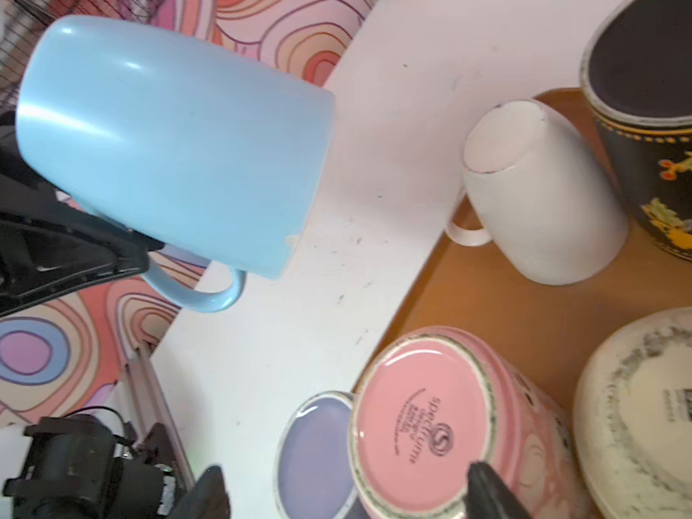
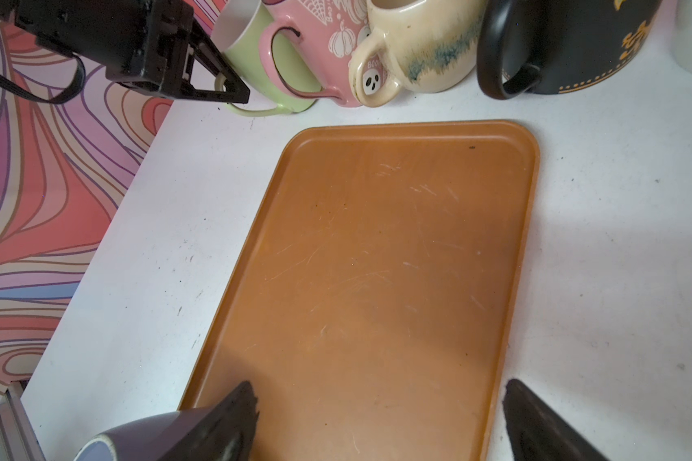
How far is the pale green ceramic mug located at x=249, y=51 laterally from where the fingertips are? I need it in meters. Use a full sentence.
The TCP must translate sideways to align with the pale green ceramic mug located at x=249, y=51, by 0.114 metres left.
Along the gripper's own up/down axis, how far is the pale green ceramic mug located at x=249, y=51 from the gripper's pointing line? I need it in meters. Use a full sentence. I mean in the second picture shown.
On the wrist cam picture, the pale green ceramic mug located at x=249, y=51 is away from where the fingers aim, vertically, by 0.121 metres up.
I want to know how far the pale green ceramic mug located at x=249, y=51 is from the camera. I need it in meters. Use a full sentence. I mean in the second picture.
The distance from the camera to the pale green ceramic mug located at x=249, y=51 is 0.257 metres.
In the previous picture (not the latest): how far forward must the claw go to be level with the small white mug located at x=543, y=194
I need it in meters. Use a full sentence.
Moving straight along its axis, the tool tip reaches the level of the small white mug located at x=543, y=194 after 0.170 metres.
